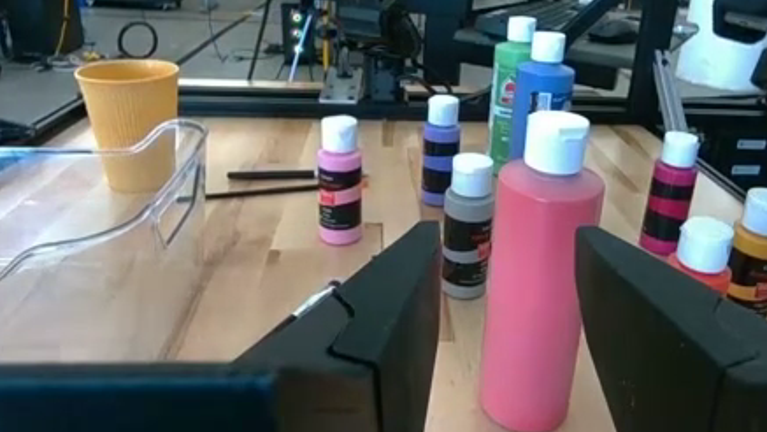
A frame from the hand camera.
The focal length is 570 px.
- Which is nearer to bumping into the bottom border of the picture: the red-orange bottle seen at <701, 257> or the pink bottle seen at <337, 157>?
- the red-orange bottle
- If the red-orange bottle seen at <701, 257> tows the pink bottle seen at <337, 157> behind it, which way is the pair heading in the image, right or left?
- right
